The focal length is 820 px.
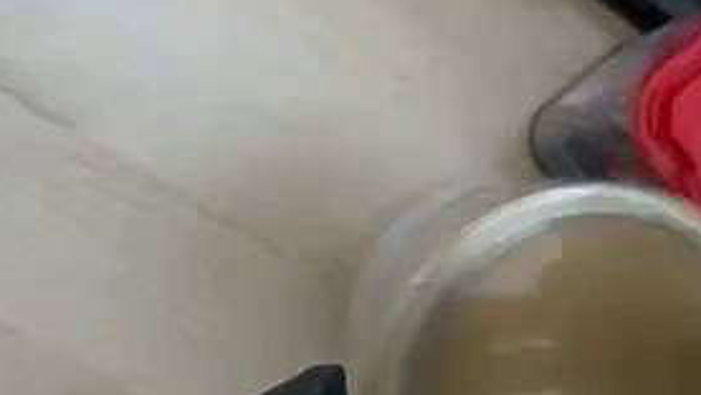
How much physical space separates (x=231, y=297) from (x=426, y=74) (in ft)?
0.246

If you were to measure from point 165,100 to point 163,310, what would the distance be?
5.1 centimetres

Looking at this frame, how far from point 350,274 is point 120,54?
76mm

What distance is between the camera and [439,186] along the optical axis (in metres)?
0.216

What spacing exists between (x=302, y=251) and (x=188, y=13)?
63mm

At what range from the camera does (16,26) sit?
0.214 m

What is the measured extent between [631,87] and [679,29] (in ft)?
0.100

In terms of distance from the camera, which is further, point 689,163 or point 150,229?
point 150,229

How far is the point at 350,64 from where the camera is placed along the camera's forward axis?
215 mm

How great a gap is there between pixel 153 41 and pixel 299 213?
5.3 cm

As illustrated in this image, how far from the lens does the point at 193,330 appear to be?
21.5 cm

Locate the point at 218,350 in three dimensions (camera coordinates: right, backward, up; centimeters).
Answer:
(-3.2, -21.5, -3.9)

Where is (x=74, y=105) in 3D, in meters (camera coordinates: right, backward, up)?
(-0.063, -0.214, 0.021)

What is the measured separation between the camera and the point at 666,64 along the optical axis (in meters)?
0.137

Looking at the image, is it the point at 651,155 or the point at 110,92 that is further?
the point at 110,92

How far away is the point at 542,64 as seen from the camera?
216mm

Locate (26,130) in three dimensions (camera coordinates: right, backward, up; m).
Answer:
(-0.074, -0.214, 0.015)

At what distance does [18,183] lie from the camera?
214mm

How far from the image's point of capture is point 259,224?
215 mm

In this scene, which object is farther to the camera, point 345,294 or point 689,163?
point 345,294

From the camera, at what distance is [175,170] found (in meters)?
0.215
